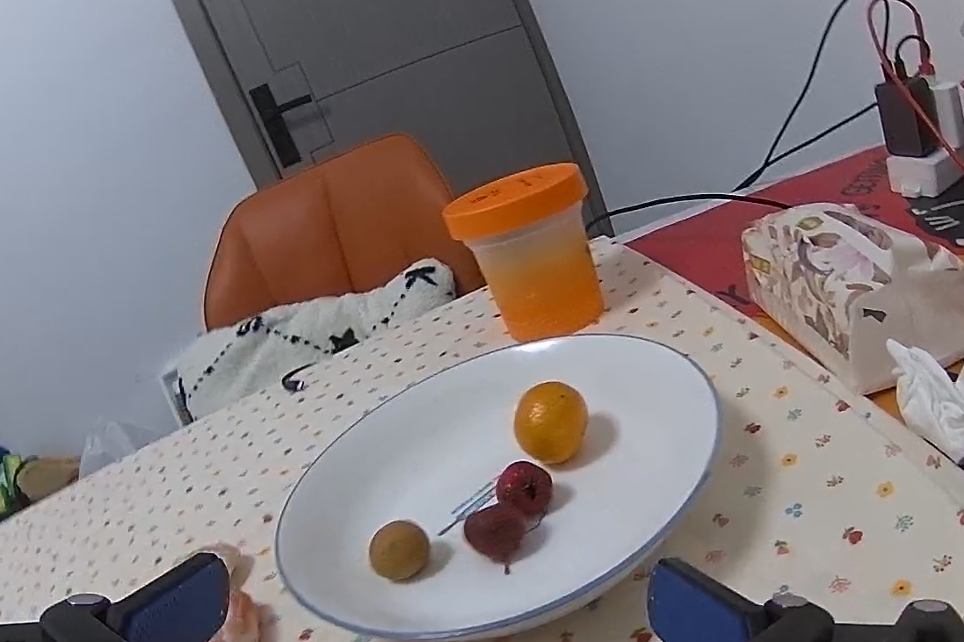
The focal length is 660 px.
(1) narrower than 1.4 cm, the brown longan?
A: Yes
B: No
Solution: B
(2) what is distance between the tissue pack at [857, 289] and the orange-lidded tub at [532, 254]
A: 16.1 cm
B: 11.3 cm
C: 22.9 cm
D: 7.9 cm
Solution: C
(3) If you measured from the camera, would the orange-lidded tub or the brown longan be closer?
A: the orange-lidded tub
B: the brown longan
Solution: B
(4) Depth-wise, the tissue pack or the white plate: which comes first?
A: the tissue pack
B: the white plate
Solution: A
